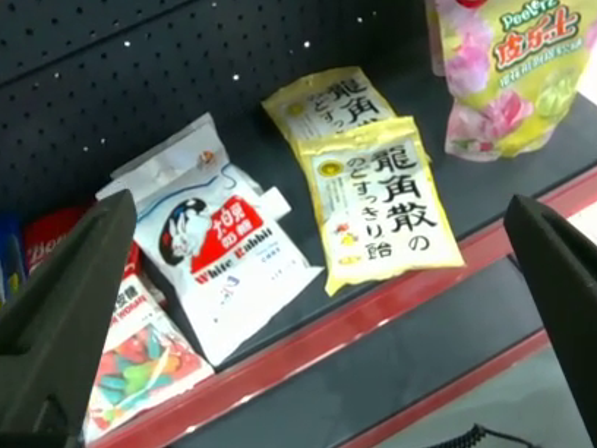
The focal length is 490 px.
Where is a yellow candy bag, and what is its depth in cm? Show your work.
Location: (387, 236)
Endpoints: (316, 216), (435, 190)
Size in pixels = √((435 − 316)² + (216 − 190)²) = 122 px
Actual size ≈ 12.3 cm
Depth = focal length × actual size ÷ size in pixels = 490 × 12.3 ÷ 122 = 49.4 cm
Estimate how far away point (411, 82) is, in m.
0.60
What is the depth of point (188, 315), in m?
0.47
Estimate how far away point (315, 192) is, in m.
0.52
